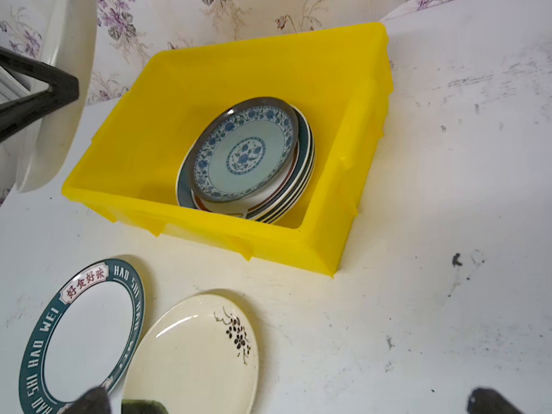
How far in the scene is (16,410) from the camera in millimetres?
454

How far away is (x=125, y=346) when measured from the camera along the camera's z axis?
422mm

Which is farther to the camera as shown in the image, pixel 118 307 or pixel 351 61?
pixel 118 307

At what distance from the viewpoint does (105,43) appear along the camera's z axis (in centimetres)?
71.9

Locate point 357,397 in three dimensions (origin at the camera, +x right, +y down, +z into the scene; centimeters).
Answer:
(6.7, 14.3, 30.1)

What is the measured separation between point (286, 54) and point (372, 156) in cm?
15.8

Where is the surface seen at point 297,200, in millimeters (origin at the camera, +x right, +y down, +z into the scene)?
(26, -8, 422)

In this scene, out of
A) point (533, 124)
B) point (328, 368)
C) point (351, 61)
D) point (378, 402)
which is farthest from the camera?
point (351, 61)

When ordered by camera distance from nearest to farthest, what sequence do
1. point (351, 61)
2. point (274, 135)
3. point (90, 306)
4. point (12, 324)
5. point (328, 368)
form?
1. point (328, 368)
2. point (351, 61)
3. point (274, 135)
4. point (90, 306)
5. point (12, 324)

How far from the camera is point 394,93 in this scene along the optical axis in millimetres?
447

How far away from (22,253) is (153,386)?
39.0 cm

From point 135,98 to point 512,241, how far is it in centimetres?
50.5

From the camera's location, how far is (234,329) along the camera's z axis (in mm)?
375

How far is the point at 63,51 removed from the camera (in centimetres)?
28.3

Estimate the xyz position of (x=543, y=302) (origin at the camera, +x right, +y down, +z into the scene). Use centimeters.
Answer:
(20.4, 6.8, 27.8)

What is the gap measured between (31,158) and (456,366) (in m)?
0.357

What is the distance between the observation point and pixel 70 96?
0.265m

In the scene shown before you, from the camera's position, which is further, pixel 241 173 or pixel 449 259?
pixel 241 173

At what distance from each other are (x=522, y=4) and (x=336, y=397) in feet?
1.544

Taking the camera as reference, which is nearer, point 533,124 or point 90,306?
point 533,124

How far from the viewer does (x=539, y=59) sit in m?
0.385

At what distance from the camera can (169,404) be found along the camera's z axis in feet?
1.209

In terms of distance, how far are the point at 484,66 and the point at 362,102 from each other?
0.192 meters
